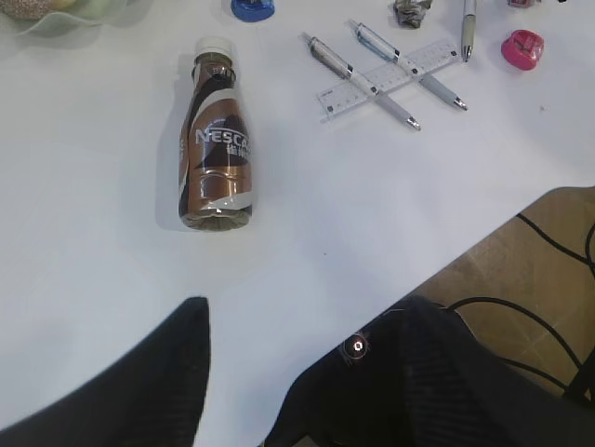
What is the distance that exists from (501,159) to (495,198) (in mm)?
43

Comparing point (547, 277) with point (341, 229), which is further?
point (547, 277)

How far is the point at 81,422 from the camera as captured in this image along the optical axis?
2.62 inches

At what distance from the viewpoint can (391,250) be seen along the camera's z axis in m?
0.415

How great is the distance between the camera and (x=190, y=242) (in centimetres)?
38.6

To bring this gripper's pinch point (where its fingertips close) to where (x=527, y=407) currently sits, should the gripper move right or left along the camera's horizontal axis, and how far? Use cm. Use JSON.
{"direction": "right", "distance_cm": 3.3}

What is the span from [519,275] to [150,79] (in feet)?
3.470

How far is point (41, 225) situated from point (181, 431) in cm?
33.1

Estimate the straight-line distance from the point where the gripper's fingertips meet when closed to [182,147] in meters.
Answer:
0.273

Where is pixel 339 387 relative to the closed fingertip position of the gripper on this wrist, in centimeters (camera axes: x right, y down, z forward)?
(3.2, 11.8, 26.4)

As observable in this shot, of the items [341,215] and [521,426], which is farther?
[341,215]

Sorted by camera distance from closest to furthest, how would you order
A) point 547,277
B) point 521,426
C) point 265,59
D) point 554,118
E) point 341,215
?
point 521,426
point 341,215
point 265,59
point 554,118
point 547,277

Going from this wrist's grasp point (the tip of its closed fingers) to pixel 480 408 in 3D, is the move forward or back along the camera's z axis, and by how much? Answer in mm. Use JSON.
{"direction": "back", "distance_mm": 47}

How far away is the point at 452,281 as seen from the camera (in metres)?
1.128

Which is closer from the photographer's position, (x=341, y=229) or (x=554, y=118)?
(x=341, y=229)

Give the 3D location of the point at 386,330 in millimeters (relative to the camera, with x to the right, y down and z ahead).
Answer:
(76, 106, 399)

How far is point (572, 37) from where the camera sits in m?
0.518

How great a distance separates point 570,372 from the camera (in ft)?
3.693

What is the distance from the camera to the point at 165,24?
1.433 ft

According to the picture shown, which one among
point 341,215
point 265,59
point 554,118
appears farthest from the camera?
point 554,118

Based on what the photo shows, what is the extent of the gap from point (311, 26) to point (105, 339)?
1.131ft

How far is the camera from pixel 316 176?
421 mm

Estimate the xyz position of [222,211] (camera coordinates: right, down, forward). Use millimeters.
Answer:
(-57, 3, 343)

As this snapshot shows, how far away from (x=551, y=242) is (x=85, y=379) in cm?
118.8

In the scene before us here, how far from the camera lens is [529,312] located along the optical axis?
1.147 metres

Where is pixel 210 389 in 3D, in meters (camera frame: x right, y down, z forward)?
(-0.068, 0.141, 0.358)

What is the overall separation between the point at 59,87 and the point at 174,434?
0.393 m
